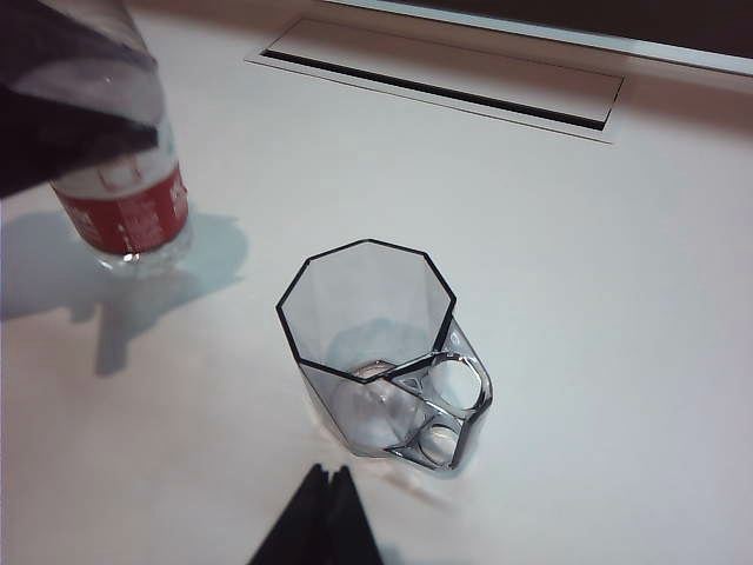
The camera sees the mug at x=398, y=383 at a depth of 8.7 inches.
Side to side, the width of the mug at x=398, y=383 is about 3.0 inches.
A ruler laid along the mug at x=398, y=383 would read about 5.2 inches.
